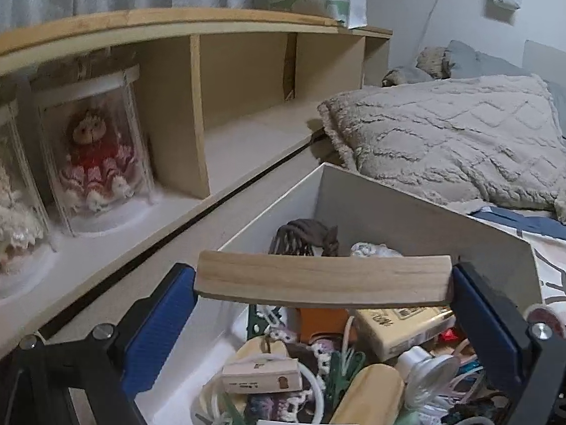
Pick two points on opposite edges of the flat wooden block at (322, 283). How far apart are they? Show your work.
True size ≈ 1.9 cm
Edge pixels: (322, 308), (324, 257)
Apparent size = √((324 − 322)² + (308 − 257)²) = 51 px
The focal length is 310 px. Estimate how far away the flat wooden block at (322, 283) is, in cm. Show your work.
Depth = focal length × true size / apparent size = 310 × 1.9 / 51 = 11.5 cm
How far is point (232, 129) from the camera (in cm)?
76.0
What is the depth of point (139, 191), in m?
0.41
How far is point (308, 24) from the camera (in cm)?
58.7
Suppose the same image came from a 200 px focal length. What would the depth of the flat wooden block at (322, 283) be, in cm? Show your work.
Depth = focal length × true size / apparent size = 200 × 1.9 / 51 = 7.5 cm
